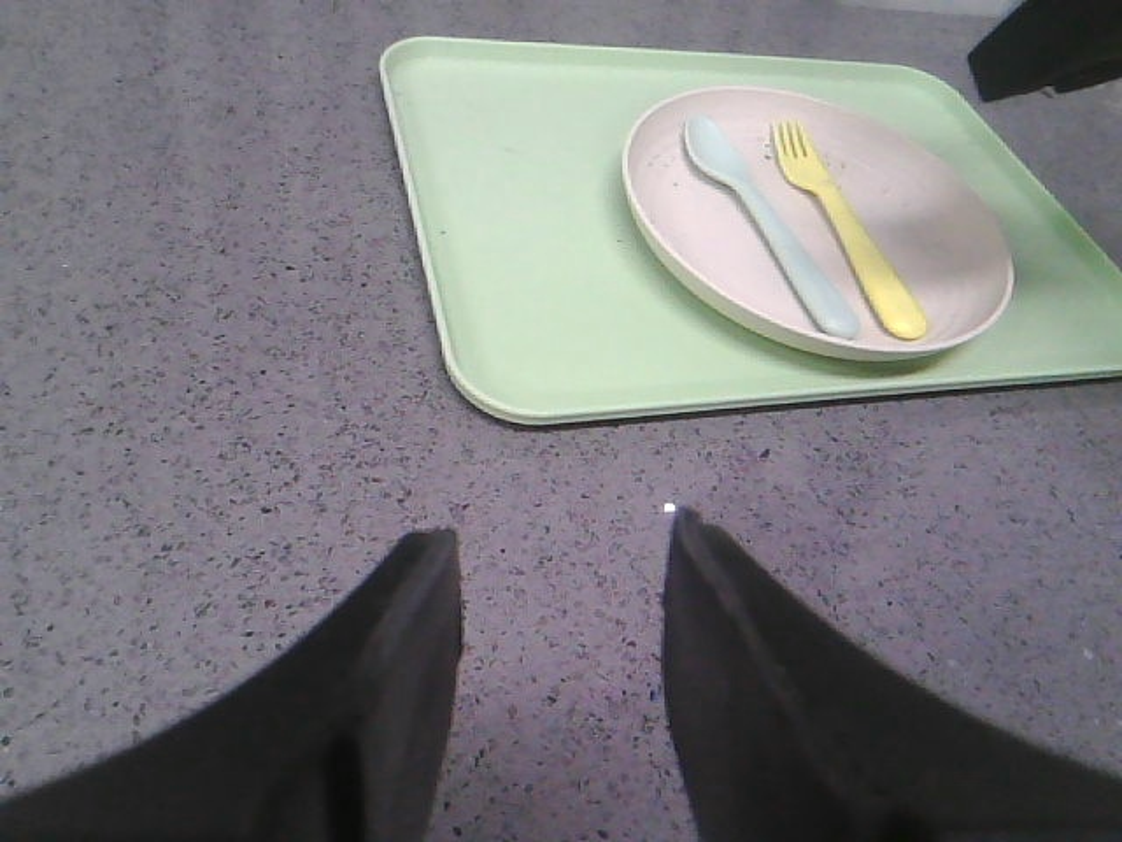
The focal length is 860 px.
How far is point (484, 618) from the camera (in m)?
0.28
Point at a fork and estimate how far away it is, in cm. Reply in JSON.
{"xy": [894, 306], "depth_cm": 41.1}
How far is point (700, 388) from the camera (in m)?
0.37
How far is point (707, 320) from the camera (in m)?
0.40
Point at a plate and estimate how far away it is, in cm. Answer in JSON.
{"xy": [930, 223], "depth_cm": 46.7}
